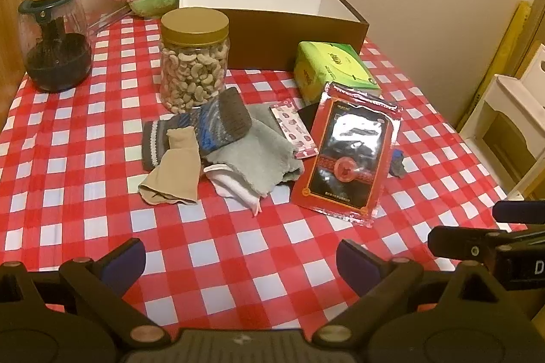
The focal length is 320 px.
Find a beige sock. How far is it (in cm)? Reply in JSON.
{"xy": [172, 182], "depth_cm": 35.6}
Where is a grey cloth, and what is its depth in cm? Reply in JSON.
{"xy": [262, 157], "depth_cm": 37.2}
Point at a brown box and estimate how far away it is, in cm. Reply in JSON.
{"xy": [272, 14], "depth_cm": 48.4}
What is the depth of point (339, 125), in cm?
38.3
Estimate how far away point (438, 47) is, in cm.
115.0
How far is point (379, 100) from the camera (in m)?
0.38
